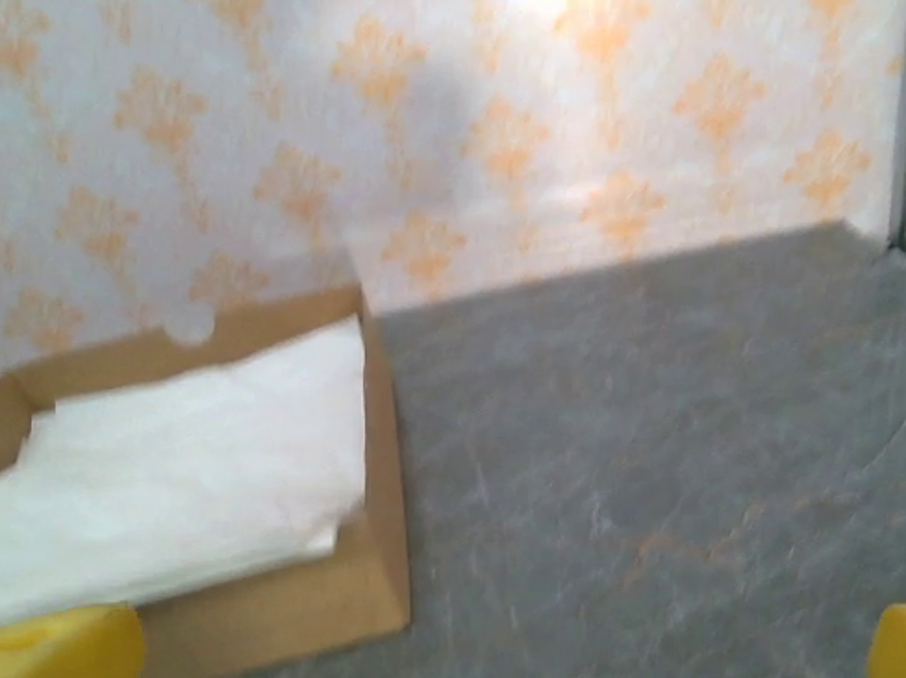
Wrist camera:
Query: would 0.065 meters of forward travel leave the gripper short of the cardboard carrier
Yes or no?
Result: yes
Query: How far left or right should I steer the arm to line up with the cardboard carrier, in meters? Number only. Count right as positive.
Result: -0.071
